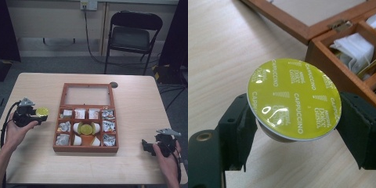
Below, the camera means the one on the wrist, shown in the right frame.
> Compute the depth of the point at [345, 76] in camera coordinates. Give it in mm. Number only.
147
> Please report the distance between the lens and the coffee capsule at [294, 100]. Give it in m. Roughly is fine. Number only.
0.09
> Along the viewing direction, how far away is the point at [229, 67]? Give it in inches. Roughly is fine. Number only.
8
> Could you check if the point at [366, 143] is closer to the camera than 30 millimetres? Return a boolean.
false
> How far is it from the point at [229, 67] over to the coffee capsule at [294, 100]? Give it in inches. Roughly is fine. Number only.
6
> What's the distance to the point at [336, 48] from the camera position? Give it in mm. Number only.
172
